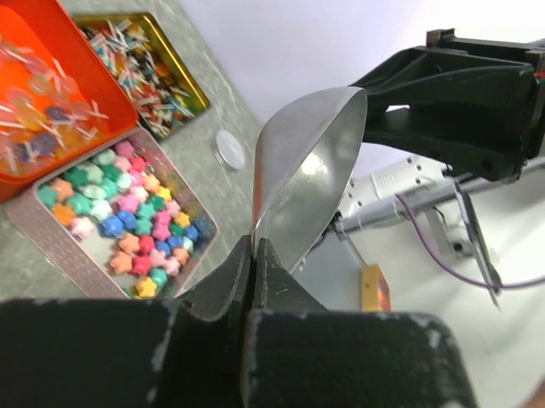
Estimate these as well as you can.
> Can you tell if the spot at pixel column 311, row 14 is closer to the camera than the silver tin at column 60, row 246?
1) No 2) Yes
1
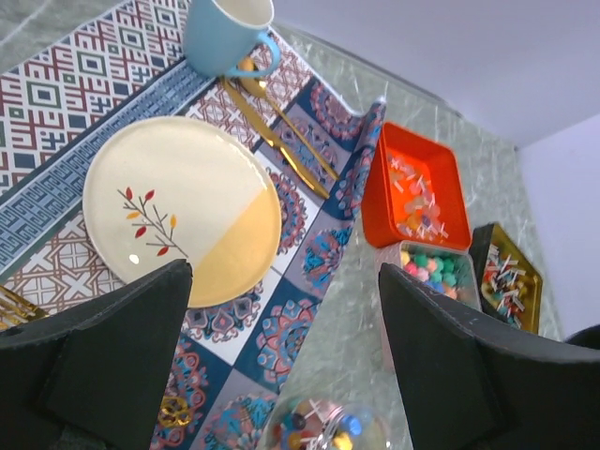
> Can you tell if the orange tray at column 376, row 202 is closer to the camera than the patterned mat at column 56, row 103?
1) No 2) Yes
1
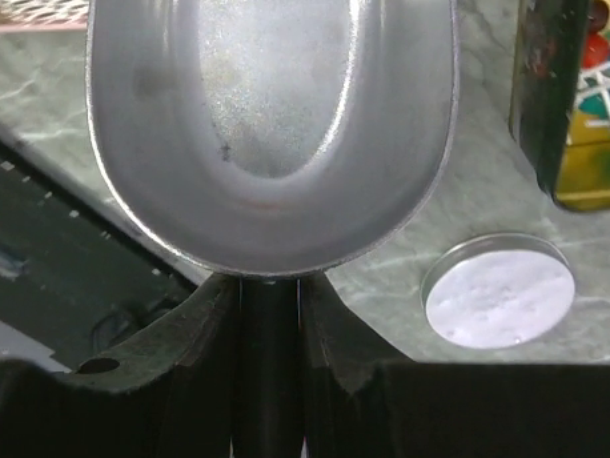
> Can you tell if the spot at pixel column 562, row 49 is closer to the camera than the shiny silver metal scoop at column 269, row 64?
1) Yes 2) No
2
